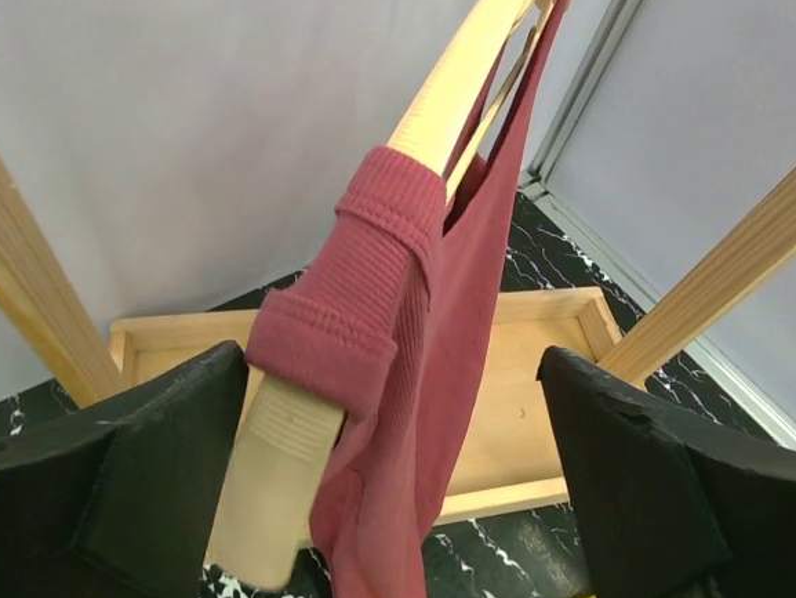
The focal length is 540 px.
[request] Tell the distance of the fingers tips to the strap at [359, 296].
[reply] 33mm
